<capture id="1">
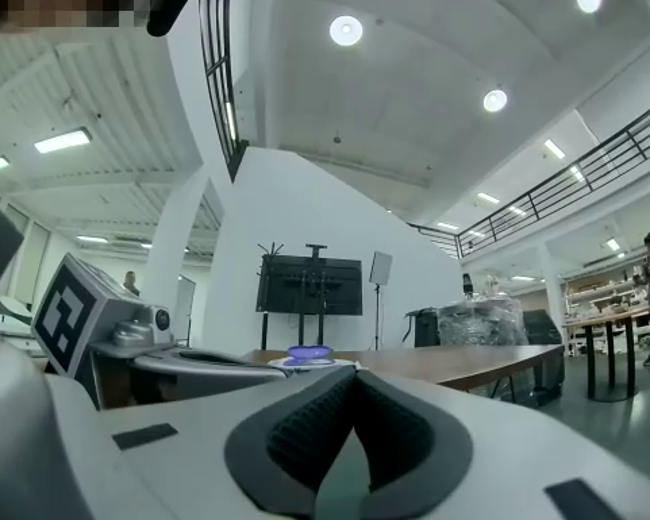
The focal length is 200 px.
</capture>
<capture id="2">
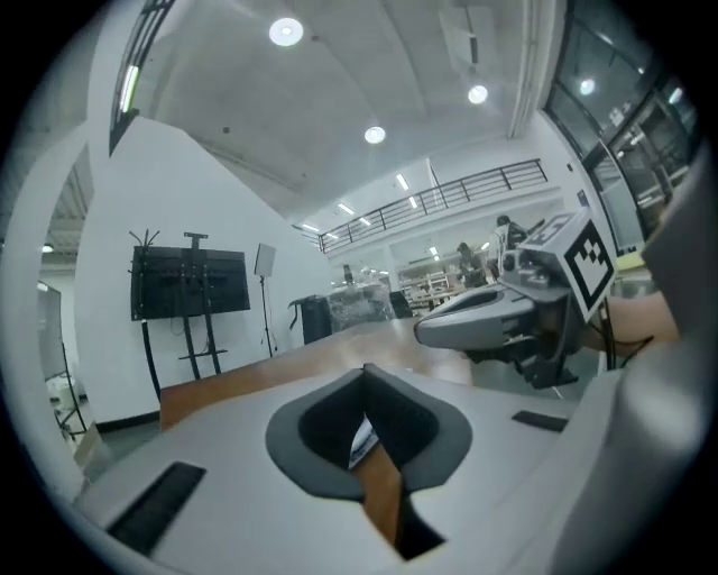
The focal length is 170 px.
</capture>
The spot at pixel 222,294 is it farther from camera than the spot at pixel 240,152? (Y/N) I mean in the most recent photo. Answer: N
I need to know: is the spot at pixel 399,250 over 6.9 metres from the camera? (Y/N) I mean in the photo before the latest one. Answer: N
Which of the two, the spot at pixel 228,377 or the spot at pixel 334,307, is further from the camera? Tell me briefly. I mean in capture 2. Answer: The spot at pixel 334,307 is further.
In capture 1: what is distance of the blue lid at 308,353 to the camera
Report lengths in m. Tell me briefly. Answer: I'd say 0.48 metres.
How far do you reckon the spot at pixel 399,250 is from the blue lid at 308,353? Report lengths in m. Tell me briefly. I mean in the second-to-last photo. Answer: They're about 2.79 metres apart.
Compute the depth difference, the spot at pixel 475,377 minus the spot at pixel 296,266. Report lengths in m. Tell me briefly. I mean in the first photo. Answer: Roughly -2.00 metres.
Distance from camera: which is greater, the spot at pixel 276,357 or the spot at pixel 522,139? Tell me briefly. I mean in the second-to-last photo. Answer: The spot at pixel 522,139 is further away.
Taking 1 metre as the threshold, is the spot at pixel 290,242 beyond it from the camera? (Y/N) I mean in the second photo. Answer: Y
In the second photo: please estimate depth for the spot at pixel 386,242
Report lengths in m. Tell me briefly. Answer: It's about 4.60 metres away.
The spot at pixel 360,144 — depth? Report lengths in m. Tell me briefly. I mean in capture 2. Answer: Roughly 4.07 metres from the viewpoint.
